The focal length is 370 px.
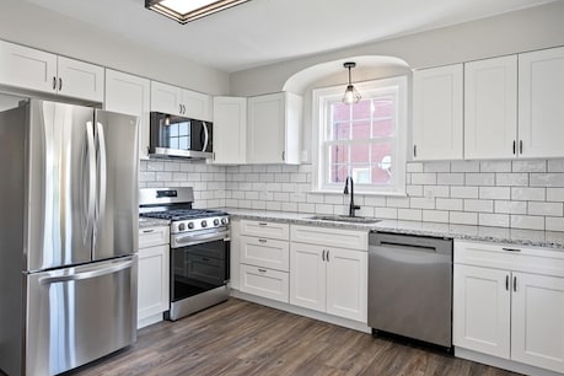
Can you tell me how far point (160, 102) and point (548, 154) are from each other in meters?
3.29

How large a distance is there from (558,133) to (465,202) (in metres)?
0.86

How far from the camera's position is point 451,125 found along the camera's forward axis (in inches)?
121

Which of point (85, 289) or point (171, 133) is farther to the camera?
point (171, 133)

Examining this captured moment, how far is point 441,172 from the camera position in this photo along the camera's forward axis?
3.39 meters

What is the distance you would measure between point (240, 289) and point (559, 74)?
10.8 ft

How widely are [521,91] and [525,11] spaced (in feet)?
1.93

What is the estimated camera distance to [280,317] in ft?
11.7

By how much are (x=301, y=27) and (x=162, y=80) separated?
60.0 inches

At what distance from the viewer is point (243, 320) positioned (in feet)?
11.4

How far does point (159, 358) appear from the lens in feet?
8.89

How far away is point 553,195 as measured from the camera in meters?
2.90

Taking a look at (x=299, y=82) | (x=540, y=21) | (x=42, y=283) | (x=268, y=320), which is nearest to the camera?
(x=42, y=283)

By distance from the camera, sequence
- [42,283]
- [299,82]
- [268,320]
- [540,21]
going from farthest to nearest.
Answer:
[299,82], [268,320], [540,21], [42,283]

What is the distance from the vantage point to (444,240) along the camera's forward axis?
9.25 feet

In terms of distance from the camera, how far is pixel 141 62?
3.51 m

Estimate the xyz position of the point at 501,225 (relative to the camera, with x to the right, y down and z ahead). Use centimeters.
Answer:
(177, 30, 311)

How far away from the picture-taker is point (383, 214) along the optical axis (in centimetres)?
372

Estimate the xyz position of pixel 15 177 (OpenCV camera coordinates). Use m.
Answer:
(-1.71, -0.07, 2.33)

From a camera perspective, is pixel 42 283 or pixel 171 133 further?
pixel 171 133

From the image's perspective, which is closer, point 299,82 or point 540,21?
point 540,21

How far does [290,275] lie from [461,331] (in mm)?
1481

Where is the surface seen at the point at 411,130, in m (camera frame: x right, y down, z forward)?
(1.23, -0.55, 3.63)
